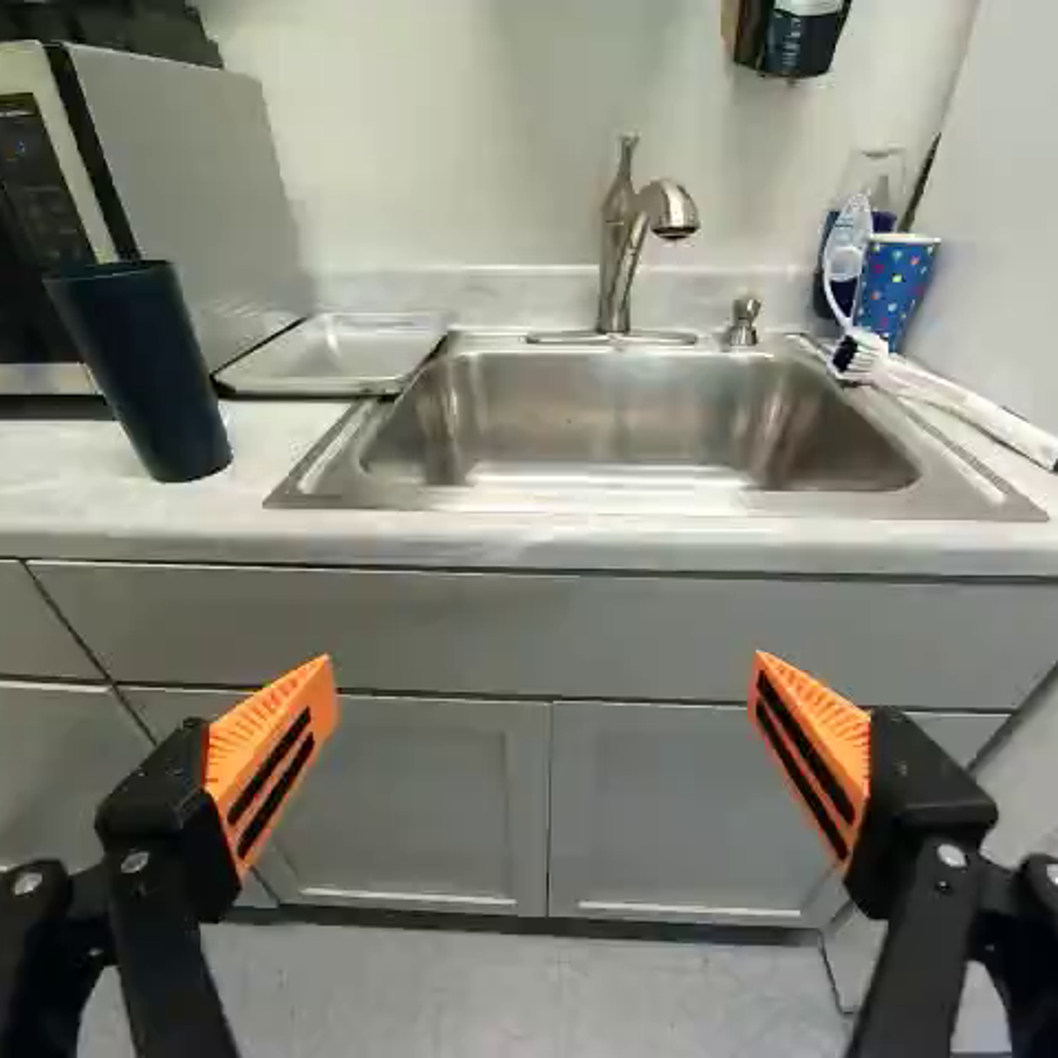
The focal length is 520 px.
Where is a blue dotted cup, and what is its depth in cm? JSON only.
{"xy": [898, 270], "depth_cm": 67.0}
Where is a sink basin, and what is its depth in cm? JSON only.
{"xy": [505, 428], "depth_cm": 82.8}
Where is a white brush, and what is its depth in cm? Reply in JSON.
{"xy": [862, 358], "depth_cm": 61.0}
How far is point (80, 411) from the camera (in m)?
0.582
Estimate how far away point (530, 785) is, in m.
0.600
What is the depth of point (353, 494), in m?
0.450
